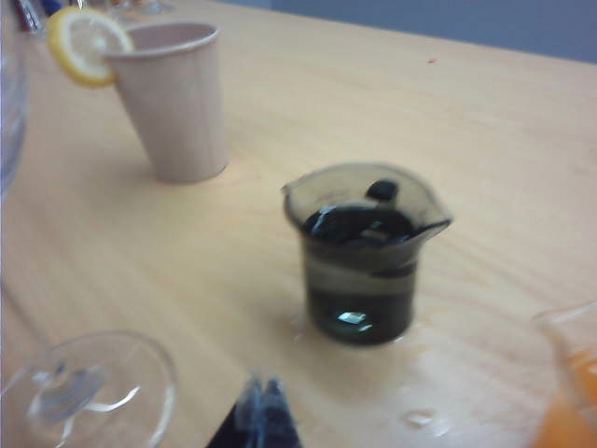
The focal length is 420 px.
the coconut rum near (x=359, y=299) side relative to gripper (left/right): right
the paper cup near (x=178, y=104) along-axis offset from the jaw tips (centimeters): 19.5
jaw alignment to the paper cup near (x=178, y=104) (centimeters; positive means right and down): (-7.1, -0.8)
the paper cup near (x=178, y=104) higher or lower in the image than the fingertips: higher
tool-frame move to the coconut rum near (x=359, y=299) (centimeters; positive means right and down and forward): (3.0, 3.2, 6.6)
